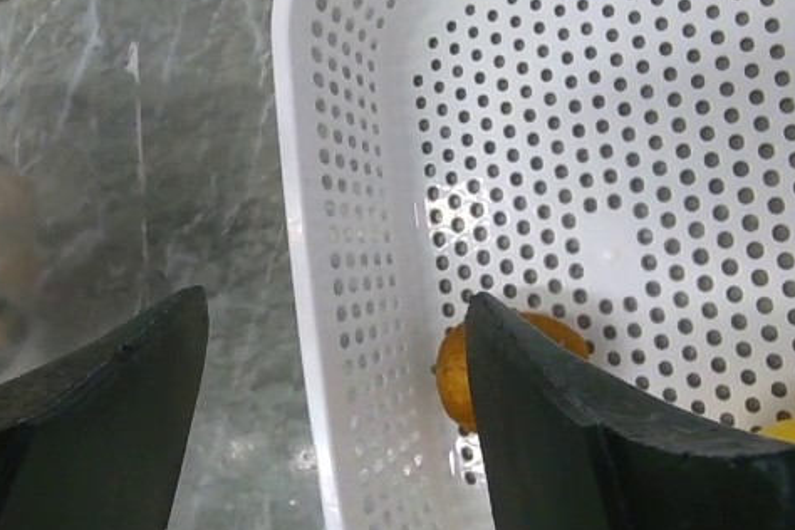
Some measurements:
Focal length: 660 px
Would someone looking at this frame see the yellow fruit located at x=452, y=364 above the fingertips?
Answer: no
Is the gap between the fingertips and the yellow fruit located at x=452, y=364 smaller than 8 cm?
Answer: no
